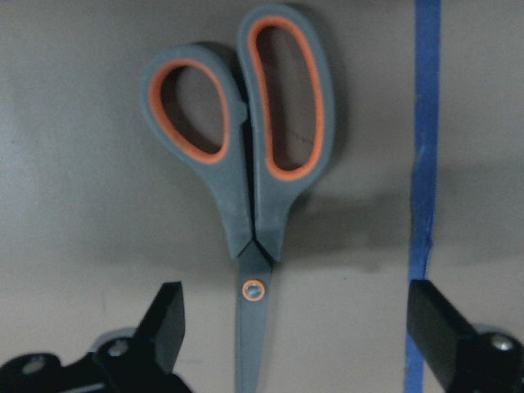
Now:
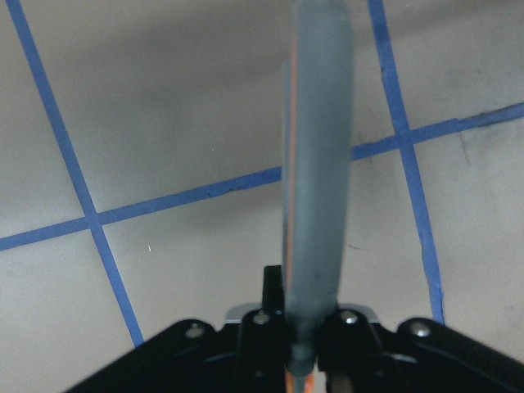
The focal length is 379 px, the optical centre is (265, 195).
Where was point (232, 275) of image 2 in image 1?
[104, 138]
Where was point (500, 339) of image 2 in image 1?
[503, 310]
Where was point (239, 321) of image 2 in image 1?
on the gripper
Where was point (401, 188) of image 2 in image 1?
[407, 32]
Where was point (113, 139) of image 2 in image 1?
out of view
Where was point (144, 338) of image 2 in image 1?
out of view
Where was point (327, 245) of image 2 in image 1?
moved
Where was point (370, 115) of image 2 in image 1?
out of view
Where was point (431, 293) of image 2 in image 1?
[416, 221]
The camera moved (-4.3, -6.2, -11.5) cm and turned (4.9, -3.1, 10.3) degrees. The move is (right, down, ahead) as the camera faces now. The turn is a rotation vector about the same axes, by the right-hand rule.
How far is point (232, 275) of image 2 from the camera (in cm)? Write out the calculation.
Same point in image 1: (104, 138)
Lens distortion: small
Corrected for the turn = (104, 138) rotated by (-4.9, 3.1, -10.3) degrees = (124, 198)
Shift in x = 124 − 232 = -108 px
Pixels from centre = 124 − 265 = -141 px
Depth = (focal length × move right − pixels from centre × move ahead) / shift = (379 × (-4.3) − (-141) × (-11.5)) / (-108) = (-1629.7 − 1621.5) / (-108) = -3251.2 / (-108) = 30.1 cm
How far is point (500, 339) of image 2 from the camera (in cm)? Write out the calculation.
Same point in image 1: (503, 310)
Lens distortion: small
Corrected for the turn = (503, 310) rotated by (-4.9, 3.1, -10.3) degrees = (560, 302)
Shift in x = 560 − 500 = 60 px
Pixels from centre = 560 − 265 = 295 px
Depth = (focal length × move right − pixels from centre × move ahead) / shift = (379 × (-4.3) − 295 × (-11.5)) / 60 = (-1629.7 − (-3392.5)) / 60 = 1762.8 / 60 = 29.4 cm
